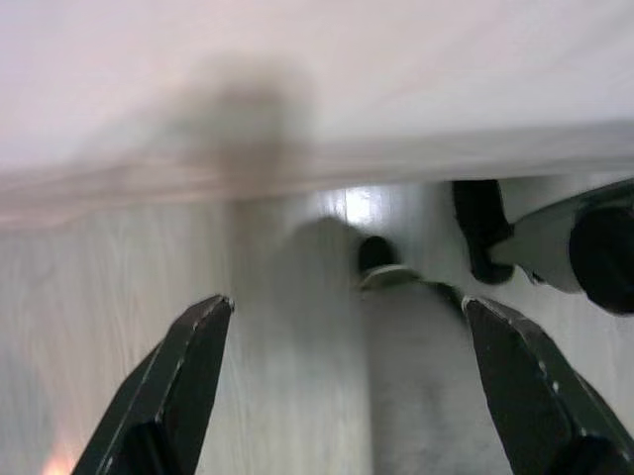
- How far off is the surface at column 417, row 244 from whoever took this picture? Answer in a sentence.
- The estimated depth of the surface at column 417, row 244 from the camera is 63.9 cm.
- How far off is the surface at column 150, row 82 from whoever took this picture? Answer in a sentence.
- The estimated depth of the surface at column 150, row 82 from the camera is 19.2 cm.
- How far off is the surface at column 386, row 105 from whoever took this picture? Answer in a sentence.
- The estimated depth of the surface at column 386, row 105 from the camera is 18.7 cm.
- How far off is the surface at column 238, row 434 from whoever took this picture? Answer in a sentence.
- The estimated depth of the surface at column 238, row 434 from the camera is 67.0 cm.
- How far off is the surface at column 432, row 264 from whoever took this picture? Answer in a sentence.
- The estimated depth of the surface at column 432, row 264 from the camera is 64.1 cm.
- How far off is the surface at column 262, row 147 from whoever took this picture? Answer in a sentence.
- The estimated depth of the surface at column 262, row 147 from the camera is 20.5 cm.
